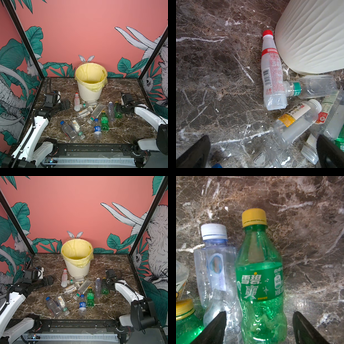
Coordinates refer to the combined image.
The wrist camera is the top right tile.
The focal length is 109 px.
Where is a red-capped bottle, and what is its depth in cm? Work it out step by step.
Location: (271, 72)
Endpoints: (266, 30), (276, 109)
Span in pixels = sqrt((276 - 266)**2 + (109 - 30)**2) = 80 px
Actual span ~ 20.2 cm
Depth = focal length * actual span / span in pixels = 109 * 20.2 / 80 = 27.5 cm
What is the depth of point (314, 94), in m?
0.290
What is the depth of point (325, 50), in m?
0.216
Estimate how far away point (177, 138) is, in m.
0.213
